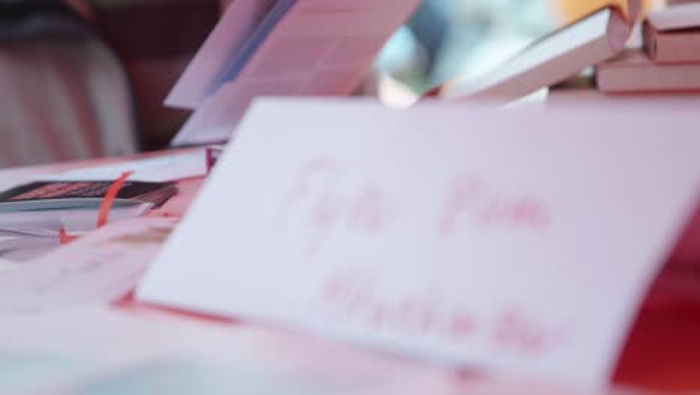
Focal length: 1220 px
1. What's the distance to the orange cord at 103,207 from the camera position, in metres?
Somewhere near 0.944 m.
